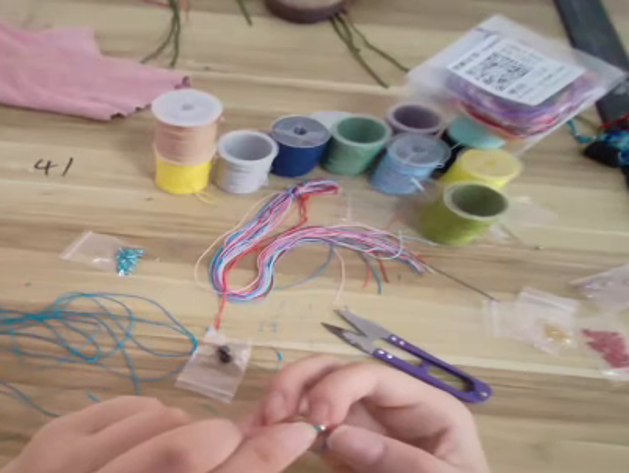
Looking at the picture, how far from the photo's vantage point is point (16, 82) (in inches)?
18.11

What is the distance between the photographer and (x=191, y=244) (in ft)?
1.261

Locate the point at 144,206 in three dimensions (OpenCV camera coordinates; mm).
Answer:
(-137, -36, 403)

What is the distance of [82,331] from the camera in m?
0.304

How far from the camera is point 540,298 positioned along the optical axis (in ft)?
1.392

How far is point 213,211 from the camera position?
1.367 feet

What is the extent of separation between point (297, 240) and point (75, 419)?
0.292 meters

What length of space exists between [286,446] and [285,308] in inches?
8.96

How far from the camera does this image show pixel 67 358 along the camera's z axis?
0.285 m

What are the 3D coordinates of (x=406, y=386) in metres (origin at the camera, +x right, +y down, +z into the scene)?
(0.036, 0.075, 0.192)

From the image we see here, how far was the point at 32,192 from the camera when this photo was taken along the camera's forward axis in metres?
0.386

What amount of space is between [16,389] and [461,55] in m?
0.424

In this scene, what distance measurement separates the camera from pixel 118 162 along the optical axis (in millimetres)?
436

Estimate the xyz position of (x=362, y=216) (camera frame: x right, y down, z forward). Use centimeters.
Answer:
(3.4, -1.8, 44.5)

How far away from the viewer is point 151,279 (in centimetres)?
35.1
